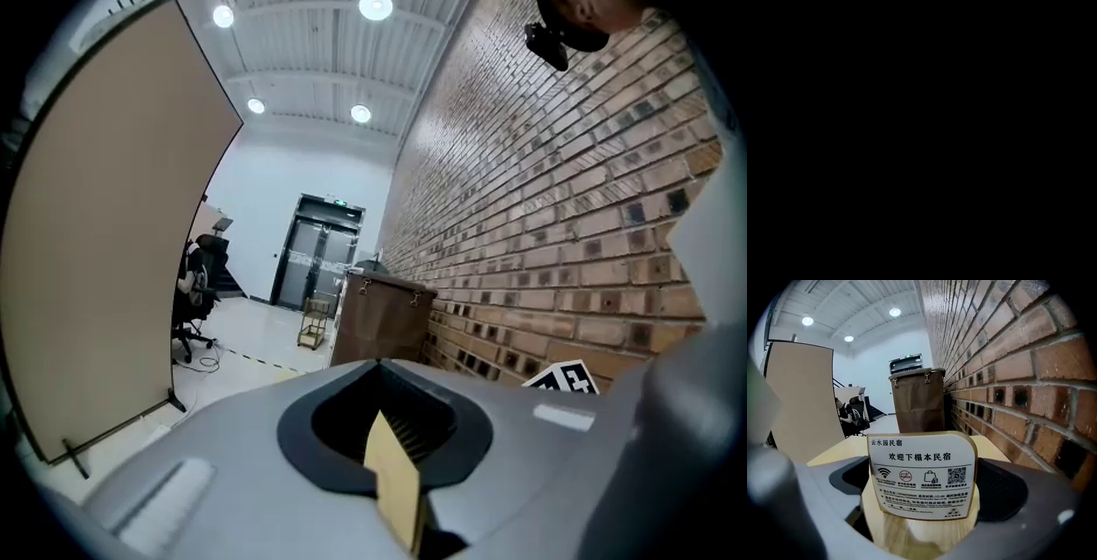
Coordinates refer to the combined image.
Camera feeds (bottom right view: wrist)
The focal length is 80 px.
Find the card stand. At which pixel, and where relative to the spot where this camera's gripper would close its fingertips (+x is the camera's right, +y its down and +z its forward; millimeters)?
(921, 474), offset (7, 1, -36)

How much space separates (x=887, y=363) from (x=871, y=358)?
4.357ft

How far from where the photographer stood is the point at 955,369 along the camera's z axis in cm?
50.6

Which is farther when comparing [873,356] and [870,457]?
[873,356]

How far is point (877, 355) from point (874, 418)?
383.0 cm

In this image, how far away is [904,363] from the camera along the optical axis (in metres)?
4.030

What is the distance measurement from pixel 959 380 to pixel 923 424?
37.5 cm

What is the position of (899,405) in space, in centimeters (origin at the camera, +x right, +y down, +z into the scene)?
(-17.0, -9.6, 61.2)

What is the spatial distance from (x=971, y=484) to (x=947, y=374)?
947mm

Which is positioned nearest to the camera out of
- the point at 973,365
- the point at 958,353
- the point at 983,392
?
the point at 983,392

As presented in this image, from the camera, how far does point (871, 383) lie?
4.464 metres

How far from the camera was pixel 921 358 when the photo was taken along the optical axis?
12.407ft

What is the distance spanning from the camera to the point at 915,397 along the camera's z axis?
0.552 metres

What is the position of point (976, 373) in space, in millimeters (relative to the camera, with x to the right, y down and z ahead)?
(210, -171, 257)

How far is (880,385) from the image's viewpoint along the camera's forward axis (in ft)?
14.665

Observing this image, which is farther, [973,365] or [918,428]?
[918,428]

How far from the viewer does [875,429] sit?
2.680 meters

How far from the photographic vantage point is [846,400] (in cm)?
250.4
